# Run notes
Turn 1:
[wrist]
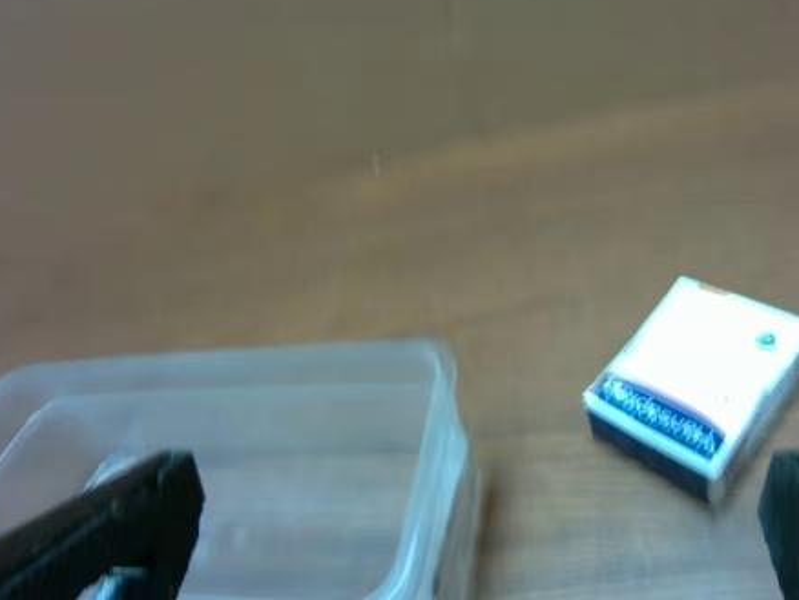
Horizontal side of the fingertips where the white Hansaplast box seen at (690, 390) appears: right
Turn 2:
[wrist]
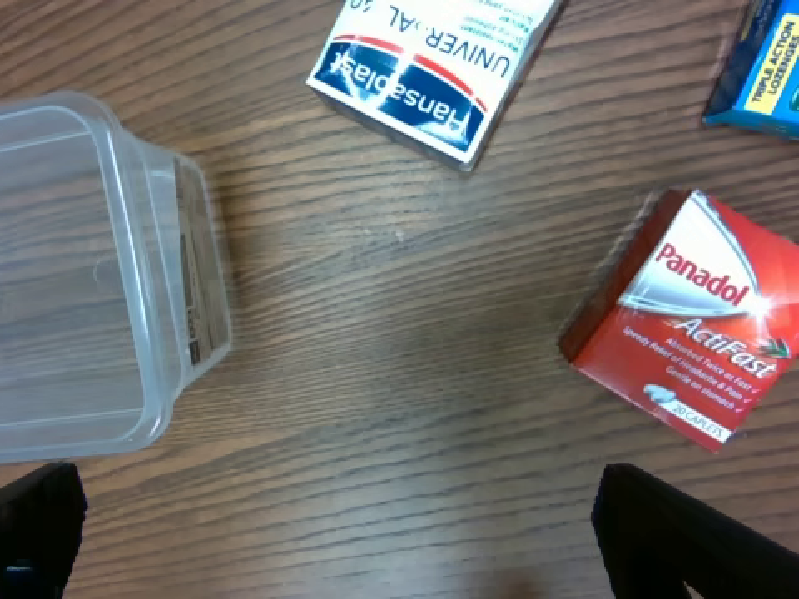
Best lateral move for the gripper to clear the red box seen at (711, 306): left.
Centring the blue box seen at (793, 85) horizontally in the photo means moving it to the left.
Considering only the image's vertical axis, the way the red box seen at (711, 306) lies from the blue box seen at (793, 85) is down.
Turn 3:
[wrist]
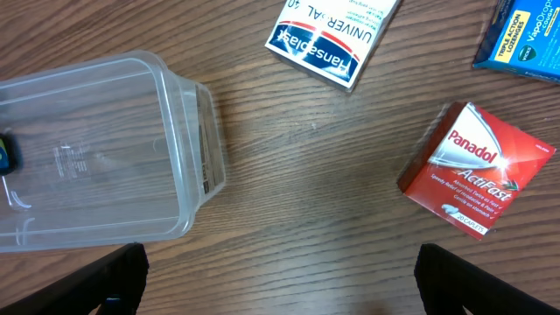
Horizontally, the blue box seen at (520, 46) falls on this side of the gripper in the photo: right
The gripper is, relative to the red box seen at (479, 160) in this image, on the left.
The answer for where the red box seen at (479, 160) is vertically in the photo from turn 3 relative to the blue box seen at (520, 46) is down.
